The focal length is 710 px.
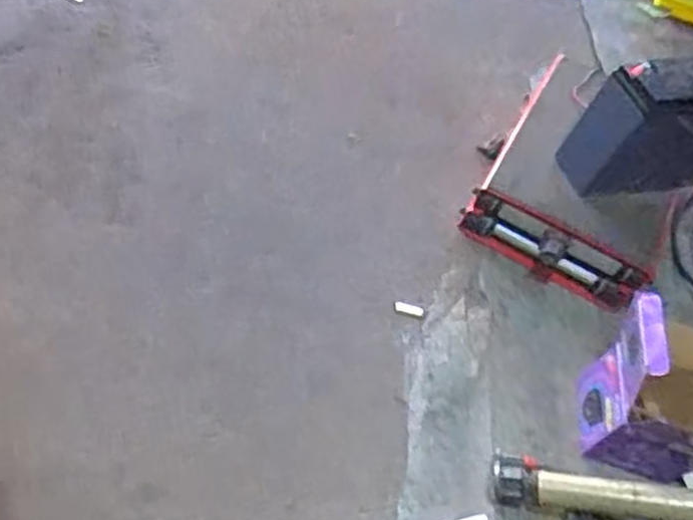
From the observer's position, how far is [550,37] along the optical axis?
1.376m

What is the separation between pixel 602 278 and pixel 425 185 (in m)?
0.267

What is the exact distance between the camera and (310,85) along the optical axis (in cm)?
117.0

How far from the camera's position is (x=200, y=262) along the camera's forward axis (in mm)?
897

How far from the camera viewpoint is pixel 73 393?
0.759 meters

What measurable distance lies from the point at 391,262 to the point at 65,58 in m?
0.600

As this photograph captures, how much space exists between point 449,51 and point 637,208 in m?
0.419

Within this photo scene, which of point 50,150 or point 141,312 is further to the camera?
point 50,150

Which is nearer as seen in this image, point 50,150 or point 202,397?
point 202,397

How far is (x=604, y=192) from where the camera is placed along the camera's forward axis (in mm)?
1011

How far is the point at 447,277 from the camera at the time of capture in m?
0.995

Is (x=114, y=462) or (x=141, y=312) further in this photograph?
(x=141, y=312)

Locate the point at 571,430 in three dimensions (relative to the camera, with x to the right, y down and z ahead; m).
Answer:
(0.247, 0.192, 0.882)

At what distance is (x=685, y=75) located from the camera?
3.082 ft

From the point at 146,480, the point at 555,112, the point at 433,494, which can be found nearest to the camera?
the point at 146,480

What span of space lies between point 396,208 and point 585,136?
257 millimetres

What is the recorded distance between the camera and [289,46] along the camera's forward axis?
4.001 ft

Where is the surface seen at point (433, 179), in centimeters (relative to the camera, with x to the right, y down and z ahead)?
(12.3, -12.3, 110.5)

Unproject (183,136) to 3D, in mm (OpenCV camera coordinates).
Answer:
(-248, -187, 1039)

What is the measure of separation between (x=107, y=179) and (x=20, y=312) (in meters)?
0.237

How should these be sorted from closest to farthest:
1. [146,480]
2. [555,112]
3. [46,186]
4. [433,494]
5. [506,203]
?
[146,480], [433,494], [46,186], [506,203], [555,112]

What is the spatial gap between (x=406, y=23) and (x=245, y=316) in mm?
686

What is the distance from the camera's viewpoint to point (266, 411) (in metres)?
0.805
